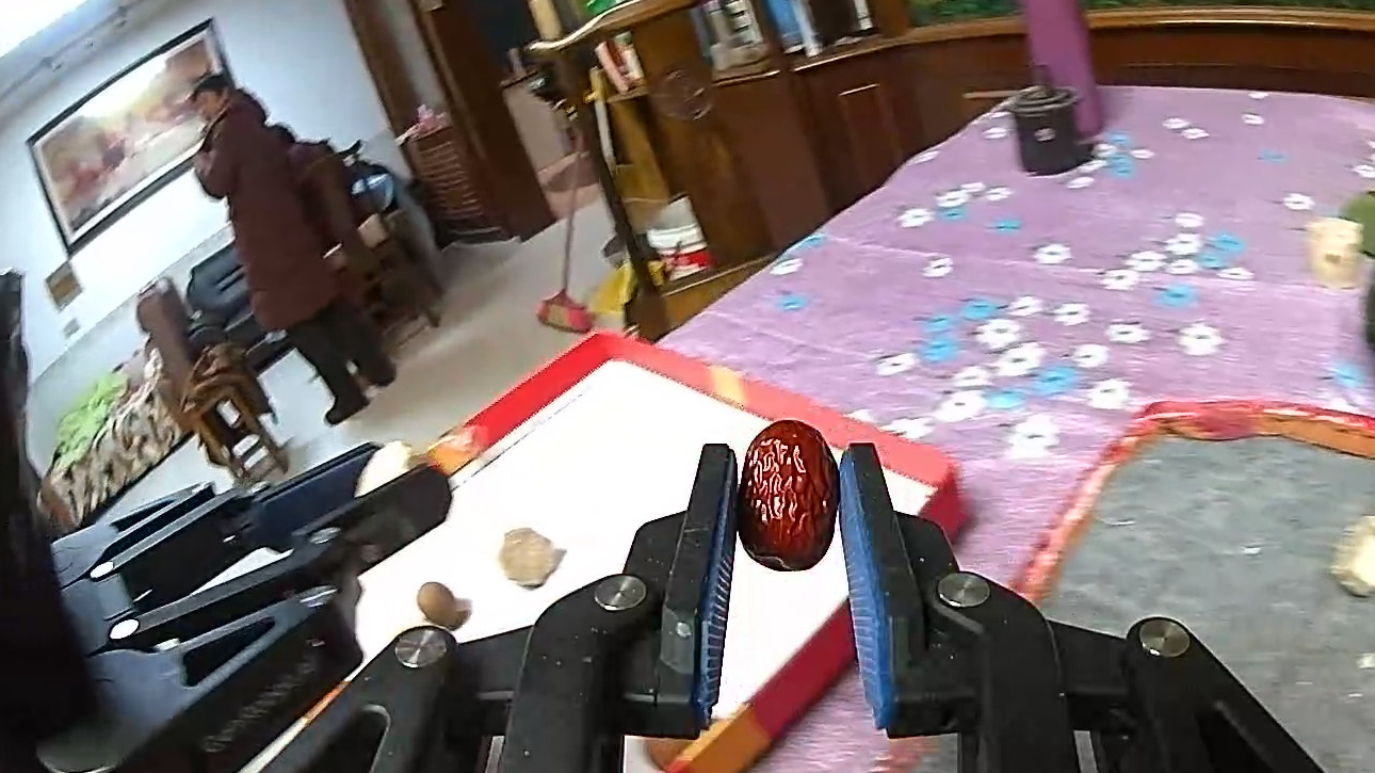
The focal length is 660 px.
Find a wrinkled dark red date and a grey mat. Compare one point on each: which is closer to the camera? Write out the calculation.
Wrinkled dark red date: at (789, 510), depth ≈ 11.0 cm
Grey mat: at (1250, 662), depth ≈ 14.4 cm
Compare the depths: 11.0 < 14.4
Answer: wrinkled dark red date
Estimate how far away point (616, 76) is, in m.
1.993
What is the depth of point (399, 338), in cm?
297.0
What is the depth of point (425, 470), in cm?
16.2
